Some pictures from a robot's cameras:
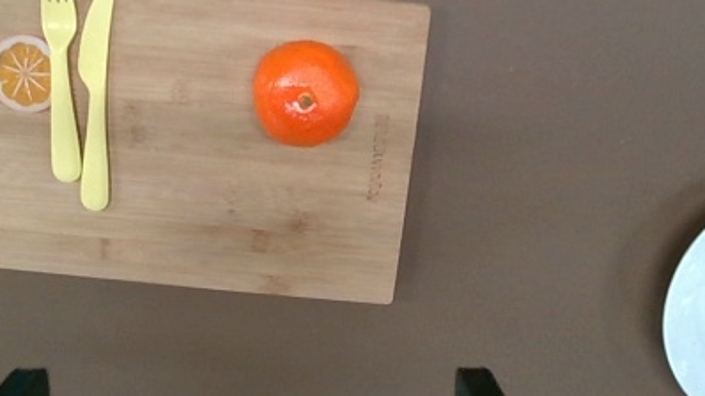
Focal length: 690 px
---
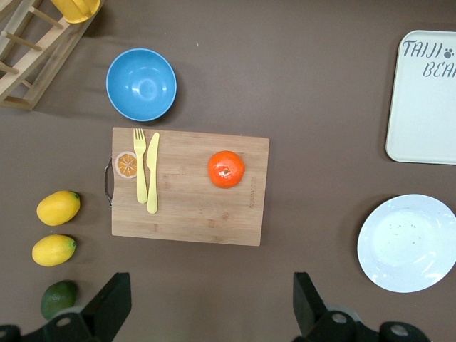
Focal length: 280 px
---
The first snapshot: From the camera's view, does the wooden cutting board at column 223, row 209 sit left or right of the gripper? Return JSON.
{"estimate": "left"}

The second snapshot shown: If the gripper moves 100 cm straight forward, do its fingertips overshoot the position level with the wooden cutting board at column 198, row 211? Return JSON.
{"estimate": true}

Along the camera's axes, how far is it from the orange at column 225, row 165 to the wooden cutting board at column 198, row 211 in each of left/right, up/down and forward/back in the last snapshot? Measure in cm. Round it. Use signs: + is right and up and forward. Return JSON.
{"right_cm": -6, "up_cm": -10, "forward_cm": 7}

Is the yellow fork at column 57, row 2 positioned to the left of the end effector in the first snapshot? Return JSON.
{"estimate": true}

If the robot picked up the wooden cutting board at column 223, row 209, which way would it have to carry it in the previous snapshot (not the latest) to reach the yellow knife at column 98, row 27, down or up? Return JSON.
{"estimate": "up"}

